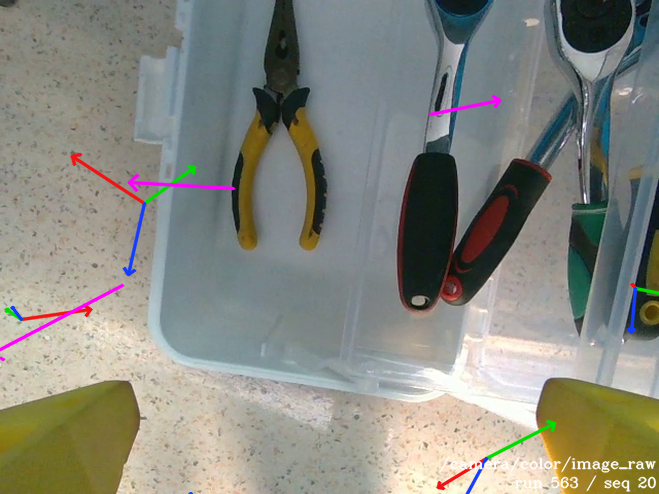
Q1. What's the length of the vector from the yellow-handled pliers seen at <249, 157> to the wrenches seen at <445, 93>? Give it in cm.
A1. 12.5 centimetres

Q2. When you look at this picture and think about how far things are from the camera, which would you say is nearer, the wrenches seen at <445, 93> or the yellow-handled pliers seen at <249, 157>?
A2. the wrenches

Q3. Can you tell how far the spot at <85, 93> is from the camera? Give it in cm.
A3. 25.8 centimetres

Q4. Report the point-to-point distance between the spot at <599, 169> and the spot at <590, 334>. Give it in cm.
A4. 6.7 centimetres

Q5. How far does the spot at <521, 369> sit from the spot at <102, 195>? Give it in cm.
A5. 29.9 centimetres

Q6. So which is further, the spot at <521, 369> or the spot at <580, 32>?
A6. the spot at <521, 369>

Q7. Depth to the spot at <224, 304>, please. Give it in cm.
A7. 26.6 centimetres

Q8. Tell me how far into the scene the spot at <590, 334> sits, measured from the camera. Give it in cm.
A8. 14.6 centimetres

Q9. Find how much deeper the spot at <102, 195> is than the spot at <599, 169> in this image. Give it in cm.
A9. 10.3 centimetres

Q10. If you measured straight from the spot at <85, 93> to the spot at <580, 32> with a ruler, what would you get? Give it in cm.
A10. 27.4 centimetres

